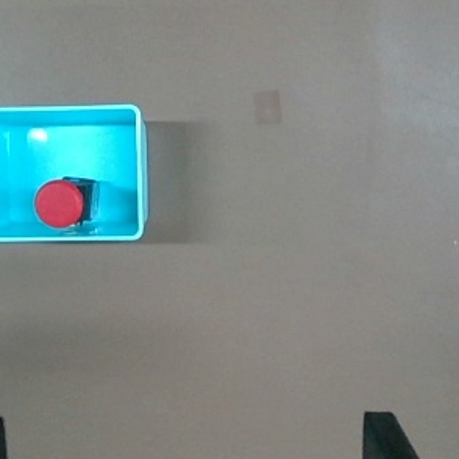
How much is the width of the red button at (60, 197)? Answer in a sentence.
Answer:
Width-wise, the red button at (60, 197) comes in at 1.5 inches.
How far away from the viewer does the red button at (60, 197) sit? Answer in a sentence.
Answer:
The camera is separated from the red button at (60, 197) by 18.5 inches.
